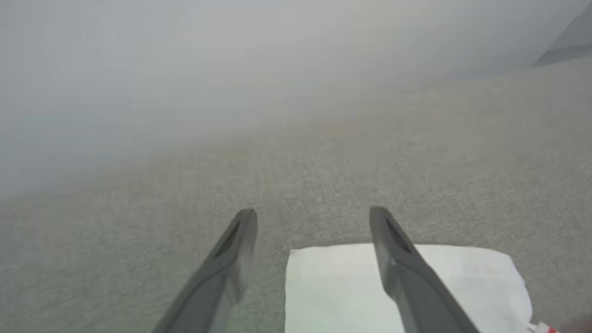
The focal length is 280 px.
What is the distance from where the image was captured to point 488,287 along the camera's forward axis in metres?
0.152

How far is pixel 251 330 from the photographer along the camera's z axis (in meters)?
0.141

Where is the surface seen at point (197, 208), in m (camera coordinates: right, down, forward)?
(-0.060, 0.026, 0.177)

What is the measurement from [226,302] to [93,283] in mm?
123

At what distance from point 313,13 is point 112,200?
0.906 feet

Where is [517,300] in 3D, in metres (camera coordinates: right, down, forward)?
(0.129, 0.078, 0.148)

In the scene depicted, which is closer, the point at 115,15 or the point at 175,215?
the point at 175,215

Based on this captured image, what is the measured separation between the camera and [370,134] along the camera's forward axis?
0.686ft

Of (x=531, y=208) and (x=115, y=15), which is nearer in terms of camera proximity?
(x=531, y=208)

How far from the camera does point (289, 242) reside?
16.6 cm

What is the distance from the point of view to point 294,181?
0.187 m

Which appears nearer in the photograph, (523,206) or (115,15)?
(523,206)

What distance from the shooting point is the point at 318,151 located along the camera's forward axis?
0.200 meters

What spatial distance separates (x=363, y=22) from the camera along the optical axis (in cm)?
35.8

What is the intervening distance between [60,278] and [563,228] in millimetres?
311

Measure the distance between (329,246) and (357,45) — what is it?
1.024ft

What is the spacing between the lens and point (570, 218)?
0.576ft

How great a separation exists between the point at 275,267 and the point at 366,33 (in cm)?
33.0

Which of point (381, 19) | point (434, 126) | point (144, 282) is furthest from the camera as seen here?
point (381, 19)

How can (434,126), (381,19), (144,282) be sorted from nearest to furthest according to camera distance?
(144,282) < (434,126) < (381,19)

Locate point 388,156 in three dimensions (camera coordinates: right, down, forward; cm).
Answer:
(6.6, -0.8, 19.9)

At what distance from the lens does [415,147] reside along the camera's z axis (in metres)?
0.203

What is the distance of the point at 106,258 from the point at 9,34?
0.239 metres
